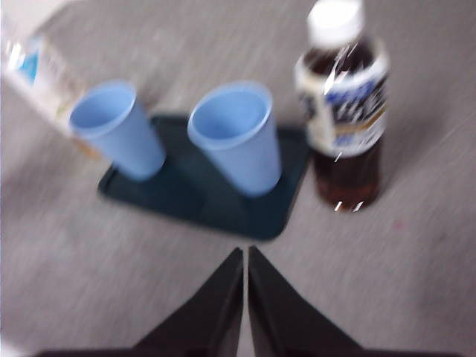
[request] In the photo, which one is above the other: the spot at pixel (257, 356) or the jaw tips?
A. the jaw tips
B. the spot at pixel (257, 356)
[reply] A
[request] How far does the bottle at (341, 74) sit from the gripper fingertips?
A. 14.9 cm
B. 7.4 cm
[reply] A
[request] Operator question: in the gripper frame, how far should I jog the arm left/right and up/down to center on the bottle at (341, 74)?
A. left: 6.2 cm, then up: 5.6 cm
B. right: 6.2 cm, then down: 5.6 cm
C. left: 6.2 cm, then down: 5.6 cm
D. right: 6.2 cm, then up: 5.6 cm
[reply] D
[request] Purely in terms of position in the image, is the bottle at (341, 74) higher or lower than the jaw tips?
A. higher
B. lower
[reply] A
